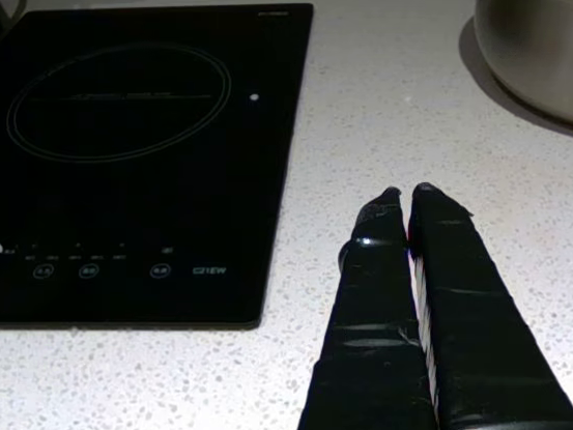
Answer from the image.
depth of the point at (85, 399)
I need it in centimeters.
37.3 centimeters
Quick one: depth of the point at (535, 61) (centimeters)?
48.5 centimeters
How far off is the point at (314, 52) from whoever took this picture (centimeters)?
63.3 centimeters
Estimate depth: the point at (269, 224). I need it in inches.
18.0 inches
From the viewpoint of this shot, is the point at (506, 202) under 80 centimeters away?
Yes
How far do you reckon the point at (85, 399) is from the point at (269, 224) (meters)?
0.160 meters
